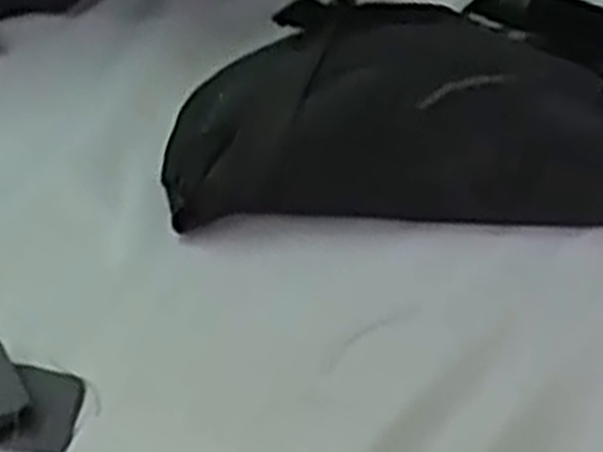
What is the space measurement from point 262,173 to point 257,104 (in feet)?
0.123

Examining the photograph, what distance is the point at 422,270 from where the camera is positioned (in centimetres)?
59.5

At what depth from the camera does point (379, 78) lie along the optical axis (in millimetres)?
616

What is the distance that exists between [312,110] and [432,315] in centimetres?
12.0

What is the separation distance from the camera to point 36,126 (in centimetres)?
67.5

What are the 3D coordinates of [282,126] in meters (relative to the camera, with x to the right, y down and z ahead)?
(-0.010, -0.051, 0.597)

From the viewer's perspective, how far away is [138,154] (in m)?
0.625

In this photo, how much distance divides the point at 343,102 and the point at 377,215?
6.2 cm

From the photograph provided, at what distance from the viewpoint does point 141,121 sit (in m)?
0.646

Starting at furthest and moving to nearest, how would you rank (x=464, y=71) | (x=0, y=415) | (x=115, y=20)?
(x=115, y=20) > (x=464, y=71) > (x=0, y=415)

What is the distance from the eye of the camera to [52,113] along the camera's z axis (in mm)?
679

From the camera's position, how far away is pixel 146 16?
0.754m

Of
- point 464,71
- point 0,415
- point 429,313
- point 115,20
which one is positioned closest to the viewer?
point 0,415

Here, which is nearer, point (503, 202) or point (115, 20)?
point (503, 202)

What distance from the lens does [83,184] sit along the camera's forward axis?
0.634m

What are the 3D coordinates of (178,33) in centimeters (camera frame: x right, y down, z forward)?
(-7.8, -12.3, 73.9)

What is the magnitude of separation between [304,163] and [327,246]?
45 mm

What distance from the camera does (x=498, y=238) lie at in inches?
24.34

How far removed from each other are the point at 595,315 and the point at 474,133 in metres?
0.113

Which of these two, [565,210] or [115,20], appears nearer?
[565,210]

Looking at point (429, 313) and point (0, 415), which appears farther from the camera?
point (429, 313)

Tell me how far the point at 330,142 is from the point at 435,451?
179 millimetres

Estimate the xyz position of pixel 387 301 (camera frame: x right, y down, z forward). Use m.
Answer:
(0.042, 0.037, 0.578)
